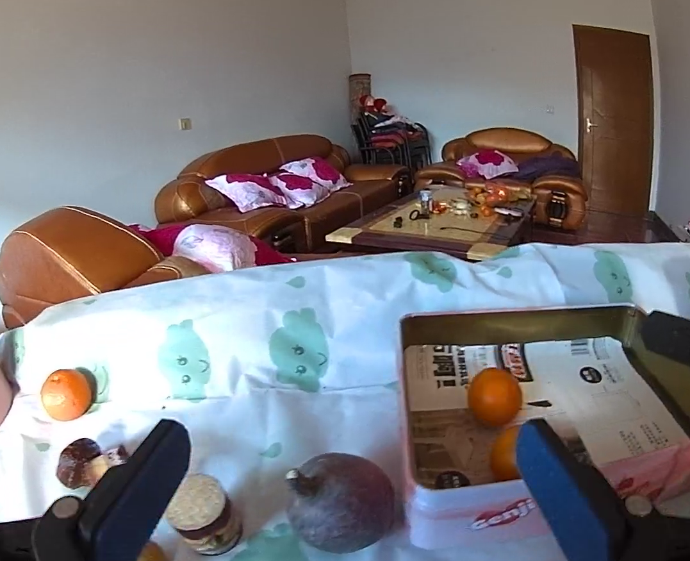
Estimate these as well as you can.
Looking at this photo, what's the depth of the spot at (390, 195), in centimeters? Leave out the unit.
Answer:
333
How far does the camera sit from the spot at (521, 272), in centimeters? Leave out the unit.
Answer:
30
The spot at (520, 224): how much farther than the spot at (363, 427), in centimeters? Leave out the unit.
Answer:
153
What's nearer the camera in this picture, the spot at (629, 336) or the spot at (367, 31)?
Answer:
spot at (629, 336)
Along the viewing direction, how far away is the spot at (500, 517), in centimeters? Leave out the unit.
Answer:
14
